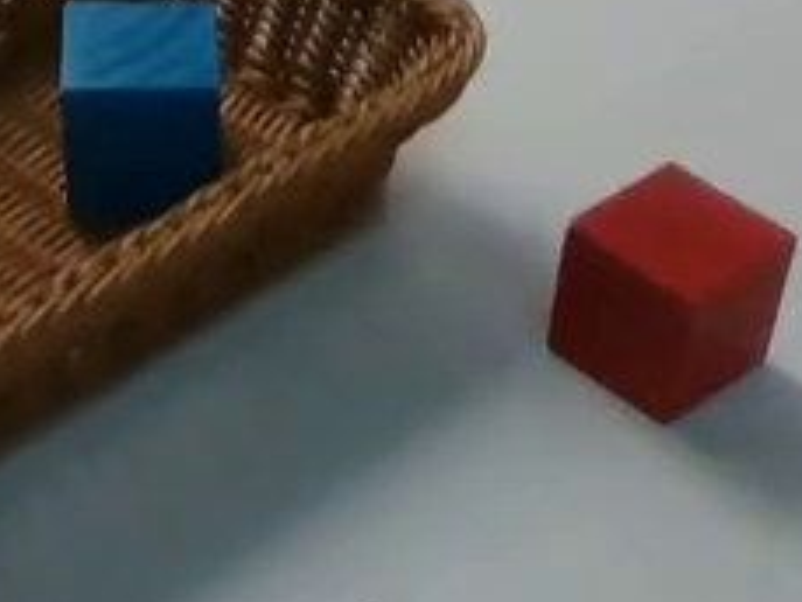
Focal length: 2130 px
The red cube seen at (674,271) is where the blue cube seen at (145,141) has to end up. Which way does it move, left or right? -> right
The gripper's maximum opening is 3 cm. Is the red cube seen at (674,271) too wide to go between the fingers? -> yes
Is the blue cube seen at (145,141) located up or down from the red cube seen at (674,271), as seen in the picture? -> up
